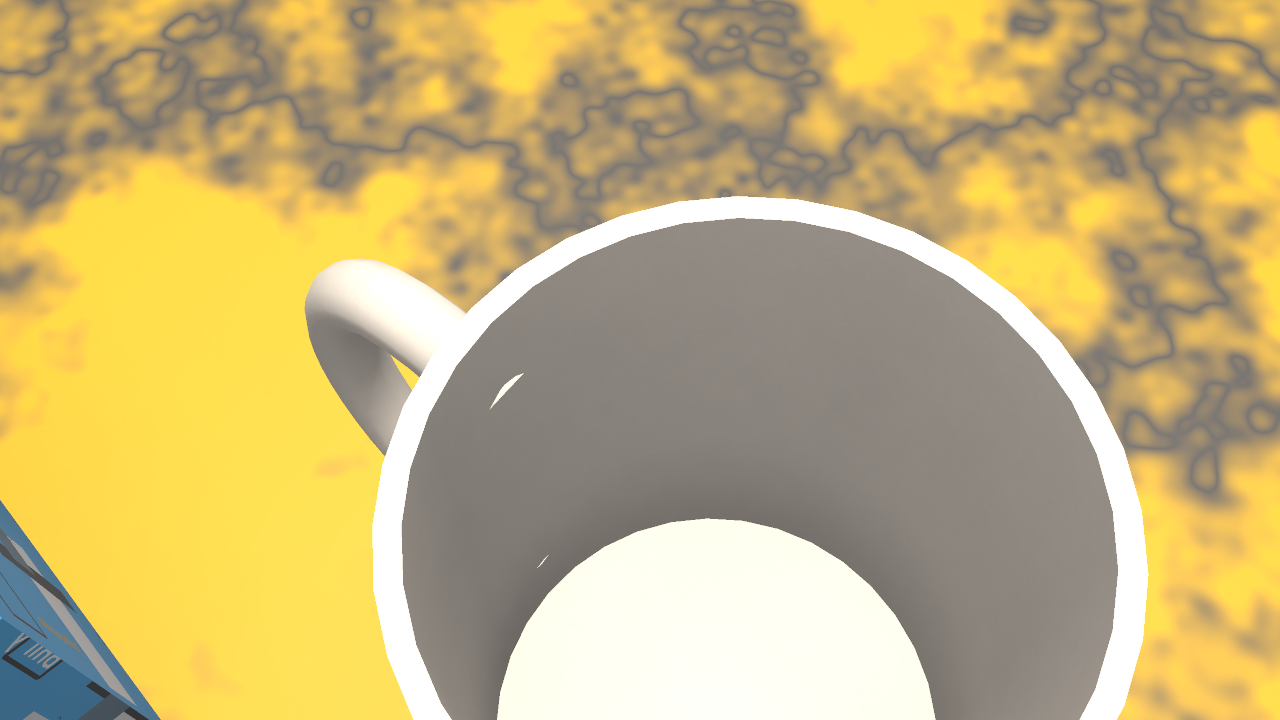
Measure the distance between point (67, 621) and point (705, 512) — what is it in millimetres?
107

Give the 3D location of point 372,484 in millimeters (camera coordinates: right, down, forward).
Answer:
(-49, 23, 255)

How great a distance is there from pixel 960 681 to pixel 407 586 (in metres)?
0.104

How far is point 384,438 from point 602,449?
0.036 m

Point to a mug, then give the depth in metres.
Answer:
(738, 480), 0.230 metres

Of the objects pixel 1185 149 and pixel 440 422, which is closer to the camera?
pixel 440 422

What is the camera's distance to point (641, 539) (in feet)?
0.806

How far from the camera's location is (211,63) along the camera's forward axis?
0.300m

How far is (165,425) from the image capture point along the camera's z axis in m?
0.261

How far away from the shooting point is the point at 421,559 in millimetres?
155

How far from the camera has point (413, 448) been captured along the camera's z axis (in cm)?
14.6

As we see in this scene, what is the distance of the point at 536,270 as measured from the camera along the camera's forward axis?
15.6 centimetres

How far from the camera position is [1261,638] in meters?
0.241

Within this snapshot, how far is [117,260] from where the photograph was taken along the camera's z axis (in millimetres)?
277

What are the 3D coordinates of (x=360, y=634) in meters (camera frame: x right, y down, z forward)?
(-0.049, 0.048, 0.242)

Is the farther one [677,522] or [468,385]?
[677,522]

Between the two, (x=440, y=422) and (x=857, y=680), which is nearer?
(x=440, y=422)

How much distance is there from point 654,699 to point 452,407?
9.6 centimetres
